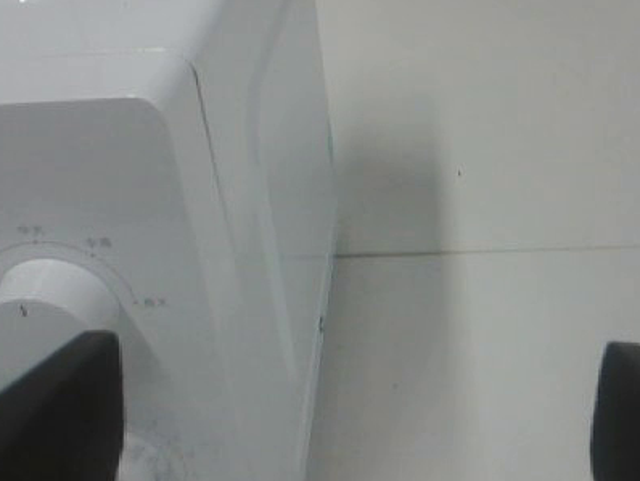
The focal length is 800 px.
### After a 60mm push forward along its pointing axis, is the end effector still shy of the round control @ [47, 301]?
Yes.

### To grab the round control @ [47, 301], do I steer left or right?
Left, that's it.

